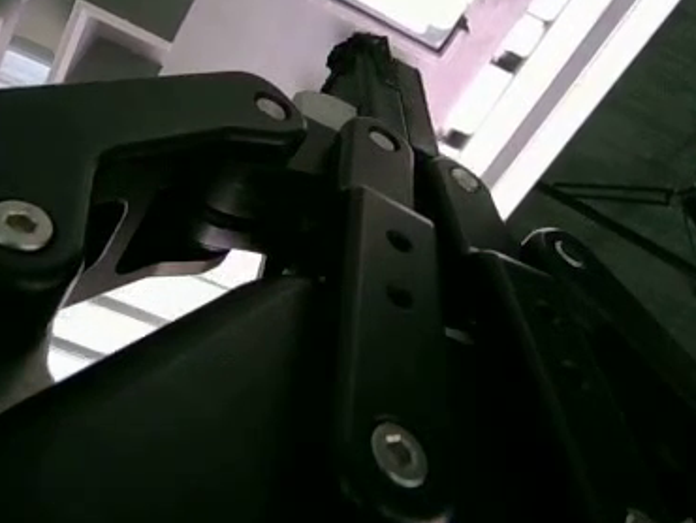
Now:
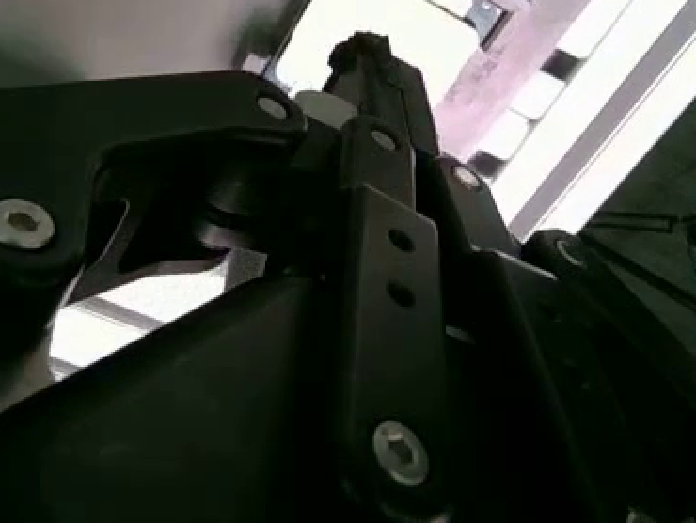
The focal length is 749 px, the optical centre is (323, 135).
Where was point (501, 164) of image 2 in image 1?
[520, 62]
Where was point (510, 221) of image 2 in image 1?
[528, 112]
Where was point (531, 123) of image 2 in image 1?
[546, 25]
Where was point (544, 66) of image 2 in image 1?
out of view
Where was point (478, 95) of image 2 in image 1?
out of view
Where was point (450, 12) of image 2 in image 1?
out of view
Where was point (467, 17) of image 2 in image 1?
out of view
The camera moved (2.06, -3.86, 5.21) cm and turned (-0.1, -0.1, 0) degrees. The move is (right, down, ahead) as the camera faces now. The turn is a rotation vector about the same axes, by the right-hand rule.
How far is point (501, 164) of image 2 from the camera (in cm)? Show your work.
Same point in image 1: (520, 62)
Lens distortion: small
Corrected for the turn = (520, 62) rotated by (0.1, 0.1, 0) degrees = (521, 61)
Disparity in y = 61 - 164 = -103 px
Pixels from centre = 61 - 135 = -74 px
Depth = (focal length * move down - pixels from centre * move ahead) / disparity = (749 * (-3.86) - (-74) * 5.21) / (-103) = (-2891.14 - (-385.54)) / (-103) = -2505.6 / (-103) = 24.3 cm
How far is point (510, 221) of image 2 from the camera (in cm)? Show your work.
Same point in image 1: (528, 112)
Lens distortion: small
Corrected for the turn = (528, 112) rotated by (0.1, 0.1, 0) degrees = (529, 111)
Disparity in y = 111 - 221 = -110 px
Pixels from centre = 111 - 135 = -24 px
Depth = (focal length * move down - pixels from centre * move ahead) / disparity = (749 * (-3.86) - (-24) * 5.21) / (-110) = (-2891.14 - (-125.04)) / (-110) = -2766.1 / (-110) = 25.1 cm
